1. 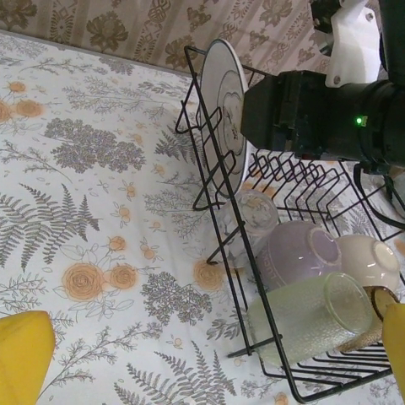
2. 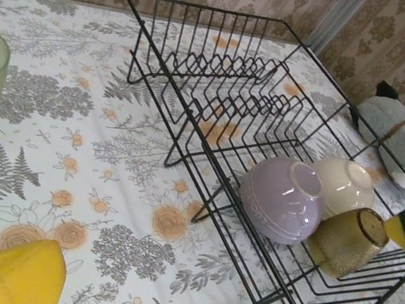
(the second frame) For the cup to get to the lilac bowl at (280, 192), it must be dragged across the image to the left.
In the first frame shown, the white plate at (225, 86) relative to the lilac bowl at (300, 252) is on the left.
